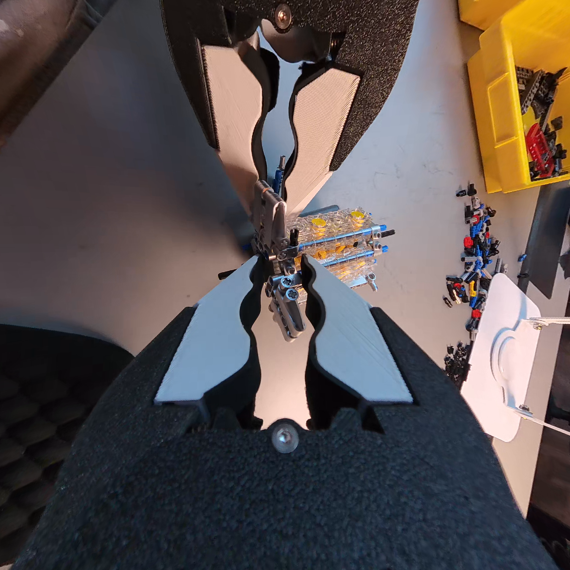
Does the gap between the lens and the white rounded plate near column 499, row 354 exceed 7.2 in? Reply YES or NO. YES
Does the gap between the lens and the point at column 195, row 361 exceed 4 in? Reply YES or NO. NO
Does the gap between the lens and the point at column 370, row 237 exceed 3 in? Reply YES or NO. YES
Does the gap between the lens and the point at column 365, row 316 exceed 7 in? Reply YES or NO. NO
